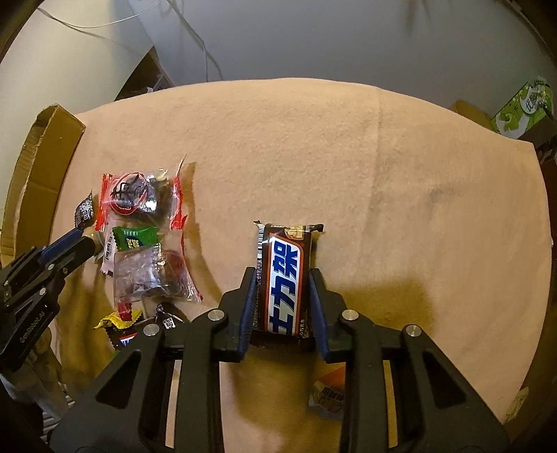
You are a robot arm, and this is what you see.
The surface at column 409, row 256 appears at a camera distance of 0.115 m.
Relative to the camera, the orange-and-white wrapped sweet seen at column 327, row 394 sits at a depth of 0.099 m.
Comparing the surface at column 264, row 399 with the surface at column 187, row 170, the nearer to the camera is the surface at column 264, row 399.
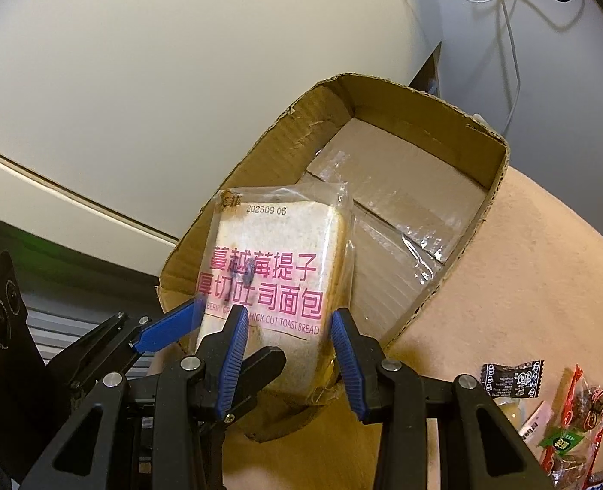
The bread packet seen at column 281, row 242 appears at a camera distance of 0.129 m.
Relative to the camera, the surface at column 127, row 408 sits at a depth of 0.055 m.
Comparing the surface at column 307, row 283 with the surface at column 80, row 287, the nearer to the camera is the surface at column 307, row 283.
